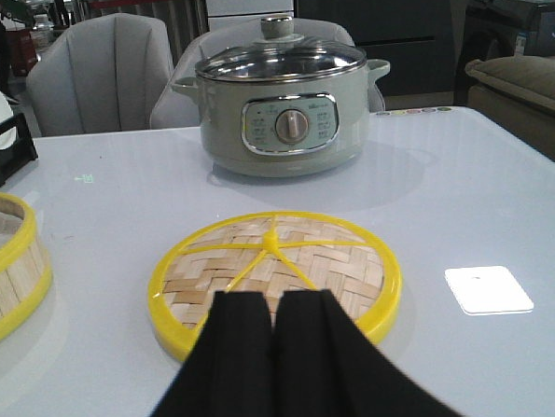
(1) How much extra distance from the camera does the spot at (483, 12) have compared with the woven lid near (281, 269), in cm?
Solution: 160.9 centimeters
(2) which is deeper the spot at (284, 276) or the spot at (241, 391)
Solution: the spot at (284, 276)
(3) How much depth separates the spot at (131, 396) from the spot at (471, 52), in cm?
Solution: 177.2 centimeters
(4) From the camera's point of view, which is nearer: the spot at (486, 236) or the spot at (369, 292)?
Solution: the spot at (369, 292)
(5) Estimate the real-world distance between the spot at (284, 276) and the spot at (241, 391). (Unit: cm)
Solution: 29.5 centimeters
